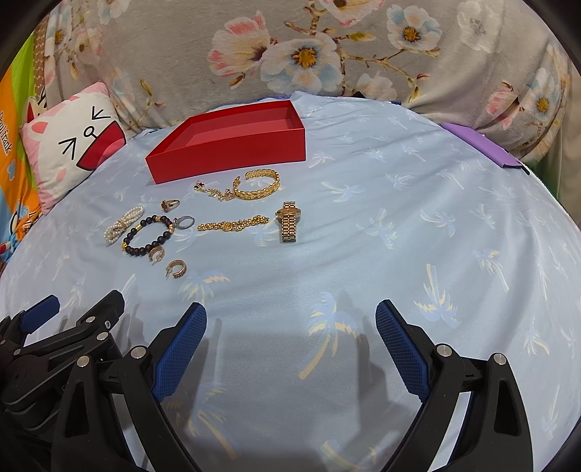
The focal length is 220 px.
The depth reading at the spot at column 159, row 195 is 10.7 inches.
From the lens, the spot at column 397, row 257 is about 6.7 inches away.
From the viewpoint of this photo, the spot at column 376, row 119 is 16.3 inches away.
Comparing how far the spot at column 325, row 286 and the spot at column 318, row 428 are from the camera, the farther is the spot at column 325, row 286.
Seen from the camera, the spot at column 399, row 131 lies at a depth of 15.9 inches.
